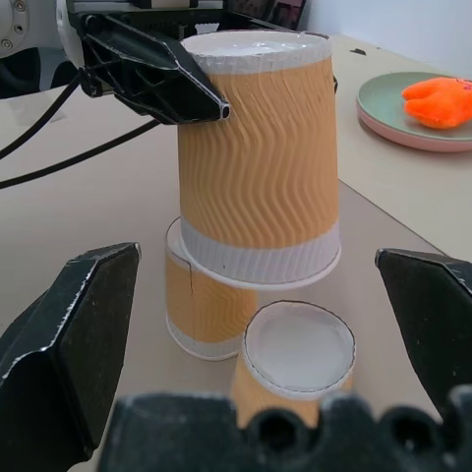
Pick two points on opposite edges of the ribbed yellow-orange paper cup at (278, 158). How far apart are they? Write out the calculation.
Real span ≈ 6.1 cm
Endpoints: (179, 161), (336, 157)
Apparent span = √((336 − 179)² + (161 − 157)²) = 157 px
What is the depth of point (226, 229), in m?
0.15
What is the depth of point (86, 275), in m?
0.07
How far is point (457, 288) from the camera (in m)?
0.07
